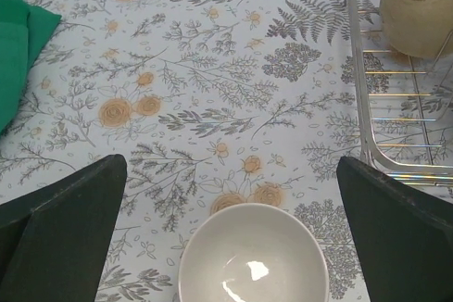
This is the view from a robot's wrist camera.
Of the two, the orange flower near <115, 112> and the glossy white bowl near <253, 277>, the one nearest the camera is the glossy white bowl.
A grasp on the orange flower near <115, 112> requires a jaw opening of about 1.6 inches.
As the crow flies, the orange flower near <115, 112> to the glossy white bowl near <253, 277> is 9.5 inches.
